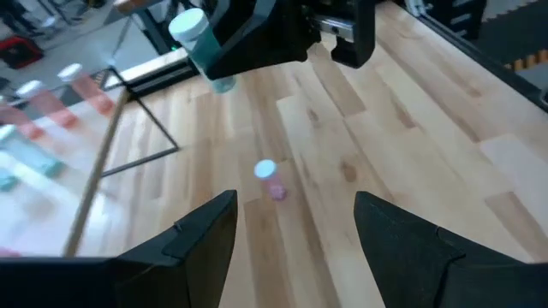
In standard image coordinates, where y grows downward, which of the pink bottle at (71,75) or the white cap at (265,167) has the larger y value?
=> The white cap.
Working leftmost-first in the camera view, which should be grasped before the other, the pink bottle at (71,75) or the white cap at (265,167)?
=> The pink bottle.
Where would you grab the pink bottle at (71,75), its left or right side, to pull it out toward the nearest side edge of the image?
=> Left.
